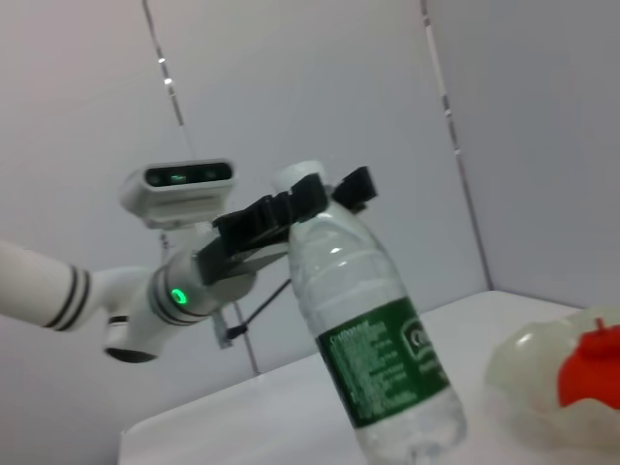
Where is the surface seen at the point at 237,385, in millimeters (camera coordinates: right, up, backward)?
(-114, -219, -852)

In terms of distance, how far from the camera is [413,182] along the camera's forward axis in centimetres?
91.5

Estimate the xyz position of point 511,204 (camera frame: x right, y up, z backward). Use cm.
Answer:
(27.8, 4.1, -83.7)

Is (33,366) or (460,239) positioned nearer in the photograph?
(33,366)

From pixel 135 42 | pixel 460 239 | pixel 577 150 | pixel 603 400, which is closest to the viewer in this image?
pixel 603 400

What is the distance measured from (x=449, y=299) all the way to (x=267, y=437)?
1.369ft

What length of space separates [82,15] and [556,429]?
0.737 meters

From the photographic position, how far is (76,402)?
80.2cm

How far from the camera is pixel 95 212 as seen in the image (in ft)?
2.614

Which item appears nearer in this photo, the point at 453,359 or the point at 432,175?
the point at 453,359

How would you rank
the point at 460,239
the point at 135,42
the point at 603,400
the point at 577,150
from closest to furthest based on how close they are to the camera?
the point at 603,400 < the point at 577,150 < the point at 135,42 < the point at 460,239

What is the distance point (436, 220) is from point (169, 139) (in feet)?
1.393

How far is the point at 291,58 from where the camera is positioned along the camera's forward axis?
85.3cm

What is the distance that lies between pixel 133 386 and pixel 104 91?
0.405m

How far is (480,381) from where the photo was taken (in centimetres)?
63.9

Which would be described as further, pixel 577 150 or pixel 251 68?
pixel 251 68

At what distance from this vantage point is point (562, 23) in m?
0.651

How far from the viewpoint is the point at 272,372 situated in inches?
33.93

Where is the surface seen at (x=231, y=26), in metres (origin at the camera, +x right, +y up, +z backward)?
(-0.120, 0.291, -0.829)

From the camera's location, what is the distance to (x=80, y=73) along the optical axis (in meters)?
0.784

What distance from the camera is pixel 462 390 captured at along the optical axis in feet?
2.074

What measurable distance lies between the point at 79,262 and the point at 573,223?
63.9 cm

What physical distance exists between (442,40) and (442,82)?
2.52 inches
